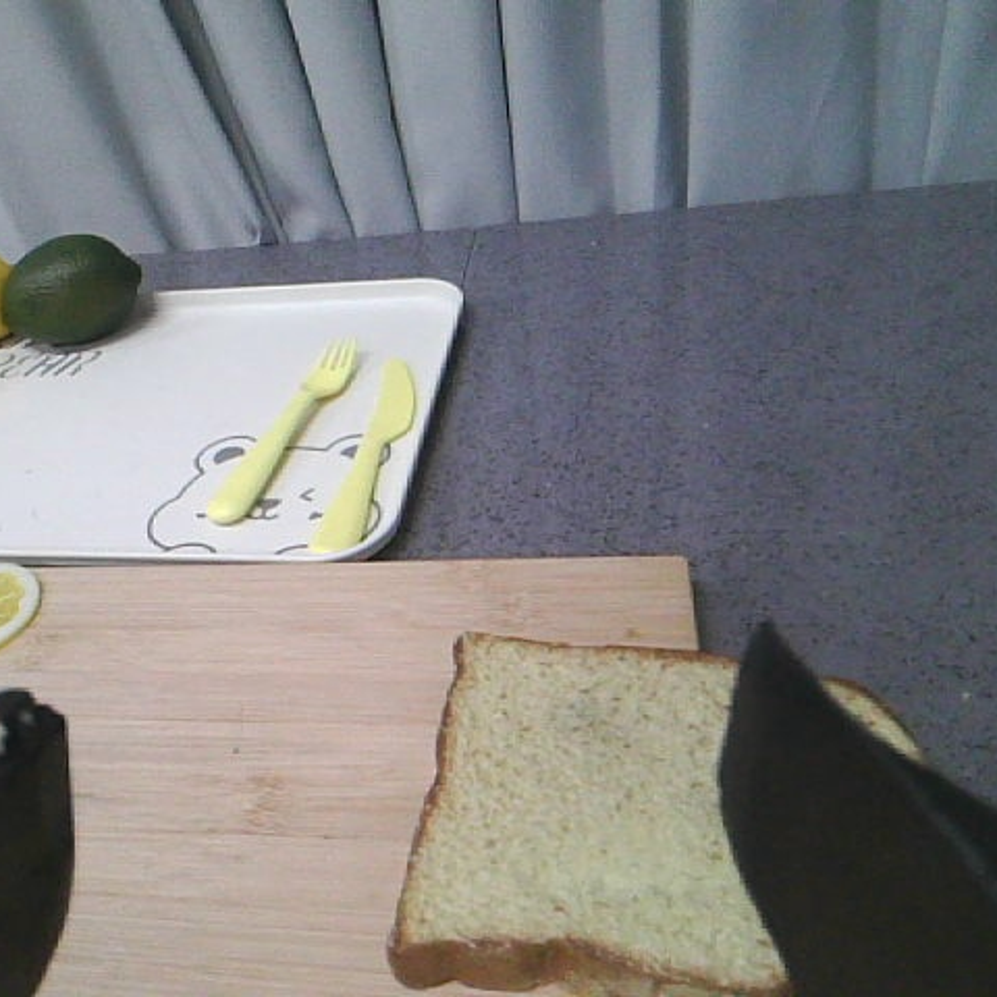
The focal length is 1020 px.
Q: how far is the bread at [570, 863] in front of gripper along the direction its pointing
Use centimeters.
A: 13.3 centimeters.
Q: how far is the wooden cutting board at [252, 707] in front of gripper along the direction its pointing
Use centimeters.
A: 22.2 centimeters.
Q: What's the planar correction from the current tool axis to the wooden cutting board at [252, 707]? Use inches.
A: Go 1.8 inches left and 5.5 inches down.
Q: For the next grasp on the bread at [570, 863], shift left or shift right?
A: It's right for the bread at [570, 863].
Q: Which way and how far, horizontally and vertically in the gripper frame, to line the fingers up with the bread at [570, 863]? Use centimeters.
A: Move the gripper 5.2 centimeters right and 13.1 centimeters down.
